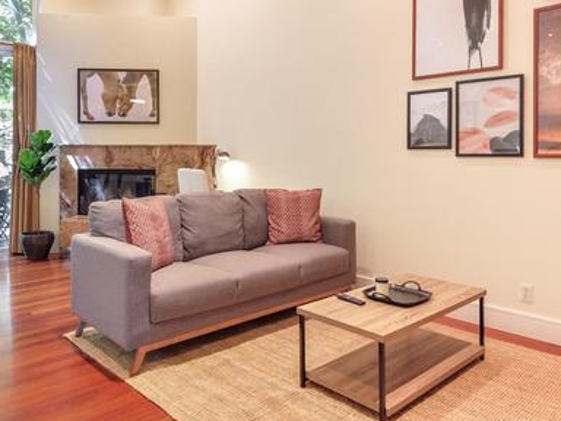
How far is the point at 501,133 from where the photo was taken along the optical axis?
327 centimetres

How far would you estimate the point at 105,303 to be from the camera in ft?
9.05

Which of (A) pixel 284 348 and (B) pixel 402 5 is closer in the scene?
(A) pixel 284 348

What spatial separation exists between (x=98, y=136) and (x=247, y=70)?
82.8 inches

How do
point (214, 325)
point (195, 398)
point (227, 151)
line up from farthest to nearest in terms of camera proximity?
point (227, 151)
point (214, 325)
point (195, 398)

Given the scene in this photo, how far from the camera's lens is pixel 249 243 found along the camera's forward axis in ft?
12.6

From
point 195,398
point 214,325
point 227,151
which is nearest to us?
point 195,398

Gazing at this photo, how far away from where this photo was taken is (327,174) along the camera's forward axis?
438 centimetres

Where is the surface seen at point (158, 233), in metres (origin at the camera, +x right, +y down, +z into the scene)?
(-0.83, 0.14, 3.14)

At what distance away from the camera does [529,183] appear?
319 cm

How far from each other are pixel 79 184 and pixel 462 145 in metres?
4.34

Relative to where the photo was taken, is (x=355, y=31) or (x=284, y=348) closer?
(x=284, y=348)

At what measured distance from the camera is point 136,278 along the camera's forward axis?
2.59 m

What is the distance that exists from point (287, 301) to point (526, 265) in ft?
5.35

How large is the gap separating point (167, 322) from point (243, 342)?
1.91ft

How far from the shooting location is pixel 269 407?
237 cm

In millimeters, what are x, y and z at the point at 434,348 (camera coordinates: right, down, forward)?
(903, 800, 2932)

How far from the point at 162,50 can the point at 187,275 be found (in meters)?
3.75

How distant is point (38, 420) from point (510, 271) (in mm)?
2954

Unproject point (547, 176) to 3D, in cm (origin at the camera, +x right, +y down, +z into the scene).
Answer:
(171, -24, 312)

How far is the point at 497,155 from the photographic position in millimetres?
3302

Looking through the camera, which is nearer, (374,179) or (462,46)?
(462,46)

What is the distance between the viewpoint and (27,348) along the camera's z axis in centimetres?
298
